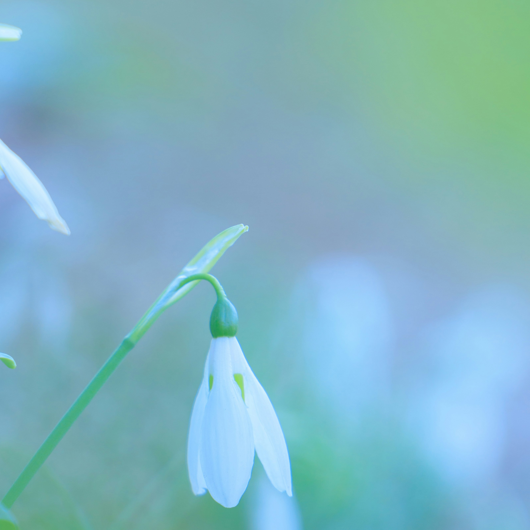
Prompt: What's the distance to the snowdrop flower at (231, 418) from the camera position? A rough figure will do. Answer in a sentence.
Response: The depth of the snowdrop flower at (231, 418) is 12cm.

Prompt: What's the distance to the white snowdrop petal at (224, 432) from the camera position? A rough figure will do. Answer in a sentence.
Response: The depth of the white snowdrop petal at (224, 432) is 12cm.

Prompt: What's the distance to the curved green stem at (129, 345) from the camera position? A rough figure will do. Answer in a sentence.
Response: The depth of the curved green stem at (129, 345) is 12cm.

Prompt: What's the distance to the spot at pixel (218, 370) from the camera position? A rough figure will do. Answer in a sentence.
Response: The depth of the spot at pixel (218, 370) is 12cm.

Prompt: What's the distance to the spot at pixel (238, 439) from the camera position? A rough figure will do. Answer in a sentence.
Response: The depth of the spot at pixel (238, 439) is 12cm.

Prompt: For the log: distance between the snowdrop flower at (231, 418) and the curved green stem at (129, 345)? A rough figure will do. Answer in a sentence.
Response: A straight line from the snowdrop flower at (231, 418) to the curved green stem at (129, 345) would be 2cm long.

